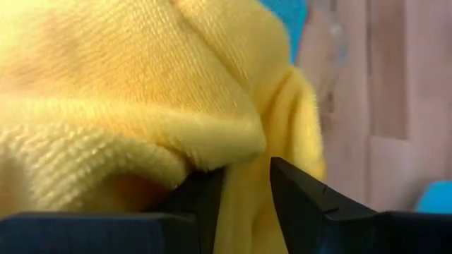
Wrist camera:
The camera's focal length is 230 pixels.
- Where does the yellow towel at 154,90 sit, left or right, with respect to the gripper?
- Left
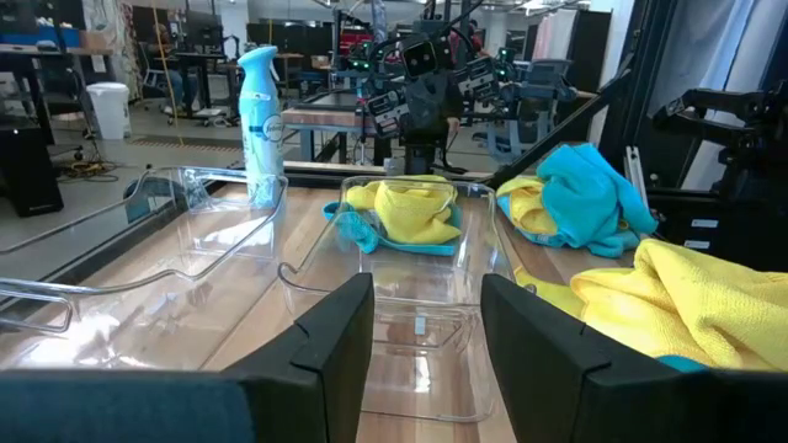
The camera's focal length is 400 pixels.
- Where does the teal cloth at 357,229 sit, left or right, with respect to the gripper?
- Left
